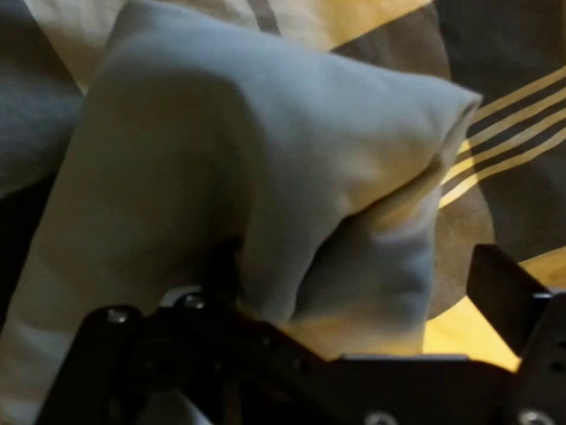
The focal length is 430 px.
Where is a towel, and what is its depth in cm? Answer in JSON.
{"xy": [267, 148], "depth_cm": 11.3}
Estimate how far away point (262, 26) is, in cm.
18.0
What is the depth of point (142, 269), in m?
0.139
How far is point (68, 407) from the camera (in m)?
0.080
